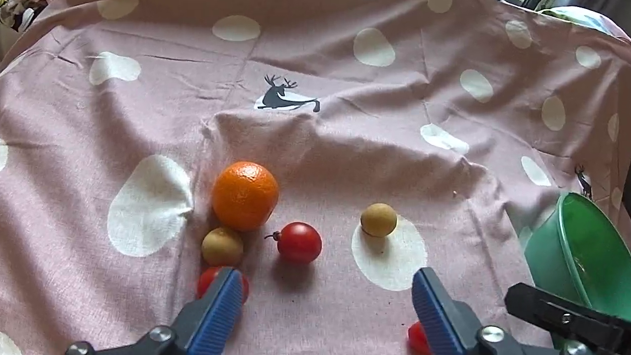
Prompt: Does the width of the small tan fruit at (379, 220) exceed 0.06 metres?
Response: No.

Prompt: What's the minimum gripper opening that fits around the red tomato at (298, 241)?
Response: About 0.028 metres.

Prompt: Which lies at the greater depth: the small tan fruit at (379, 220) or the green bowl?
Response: The green bowl.

